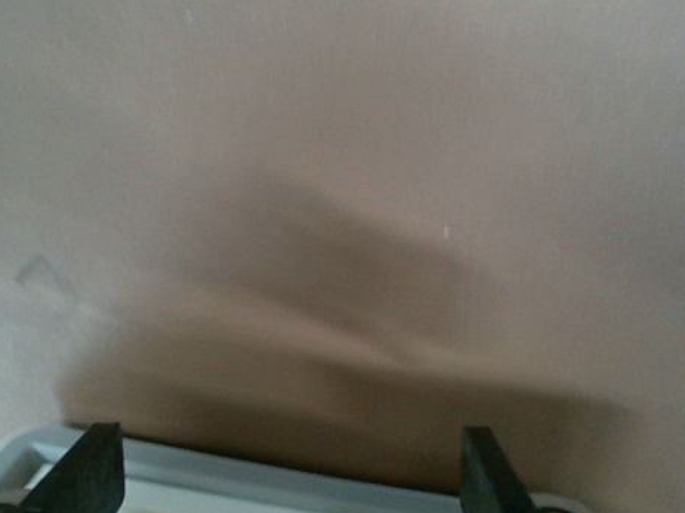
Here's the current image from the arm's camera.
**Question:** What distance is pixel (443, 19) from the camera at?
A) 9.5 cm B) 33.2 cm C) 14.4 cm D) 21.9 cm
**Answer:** C

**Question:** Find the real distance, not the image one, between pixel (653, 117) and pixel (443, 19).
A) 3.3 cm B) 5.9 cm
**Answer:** B

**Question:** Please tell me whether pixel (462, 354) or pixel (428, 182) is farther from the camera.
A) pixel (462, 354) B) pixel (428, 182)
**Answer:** A

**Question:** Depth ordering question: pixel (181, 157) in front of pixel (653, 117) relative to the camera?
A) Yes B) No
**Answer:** B

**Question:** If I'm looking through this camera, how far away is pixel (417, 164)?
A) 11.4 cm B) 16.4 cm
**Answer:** B

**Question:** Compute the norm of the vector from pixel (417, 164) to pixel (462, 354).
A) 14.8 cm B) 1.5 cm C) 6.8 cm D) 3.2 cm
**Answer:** C

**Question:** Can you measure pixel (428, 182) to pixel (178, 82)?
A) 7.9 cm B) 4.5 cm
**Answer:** A

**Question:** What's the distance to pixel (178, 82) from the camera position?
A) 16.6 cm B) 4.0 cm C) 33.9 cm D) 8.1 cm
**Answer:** A

